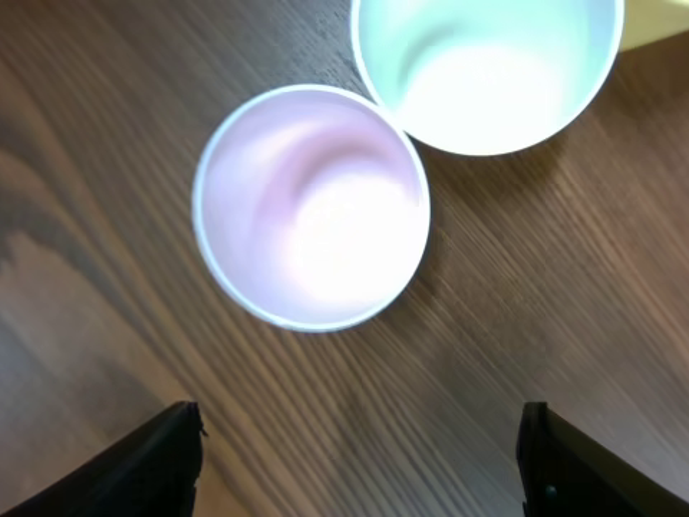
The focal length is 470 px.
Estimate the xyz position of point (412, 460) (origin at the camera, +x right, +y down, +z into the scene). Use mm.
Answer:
(37, 108, 248)

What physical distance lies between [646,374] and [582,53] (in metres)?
0.163

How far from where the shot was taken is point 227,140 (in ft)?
0.497

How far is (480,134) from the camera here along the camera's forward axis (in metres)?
0.215

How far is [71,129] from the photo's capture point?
246 millimetres

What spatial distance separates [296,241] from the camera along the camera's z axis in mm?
235

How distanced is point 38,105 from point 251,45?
4.67 inches

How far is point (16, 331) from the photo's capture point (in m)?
0.270

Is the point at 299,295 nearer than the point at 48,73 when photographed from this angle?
Yes

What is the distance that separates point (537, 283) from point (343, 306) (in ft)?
0.357

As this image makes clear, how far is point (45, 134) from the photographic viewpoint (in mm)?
248

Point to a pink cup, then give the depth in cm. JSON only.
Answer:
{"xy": [312, 208], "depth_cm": 23.3}

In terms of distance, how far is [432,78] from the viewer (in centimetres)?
21.5

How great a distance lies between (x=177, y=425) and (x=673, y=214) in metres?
0.229

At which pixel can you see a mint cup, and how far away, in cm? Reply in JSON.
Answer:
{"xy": [485, 72], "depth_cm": 21.1}

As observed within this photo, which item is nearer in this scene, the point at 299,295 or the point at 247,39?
the point at 299,295

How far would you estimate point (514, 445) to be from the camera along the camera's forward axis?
239 millimetres

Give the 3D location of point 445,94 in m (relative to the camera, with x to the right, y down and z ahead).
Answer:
(0.047, -0.076, 0.215)

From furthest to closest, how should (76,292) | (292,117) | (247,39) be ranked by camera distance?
(76,292) → (247,39) → (292,117)
